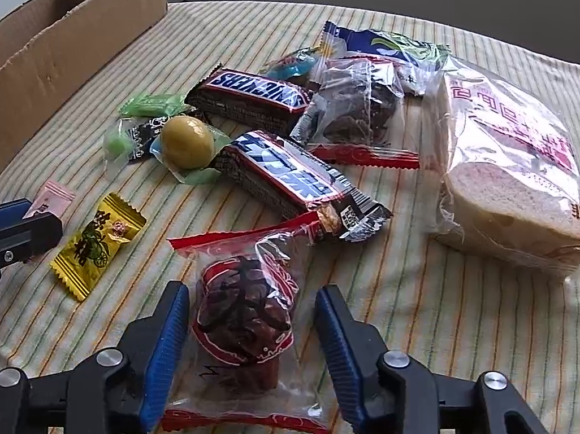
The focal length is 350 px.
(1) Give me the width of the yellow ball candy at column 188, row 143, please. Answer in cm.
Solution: My estimate is 2.7 cm.
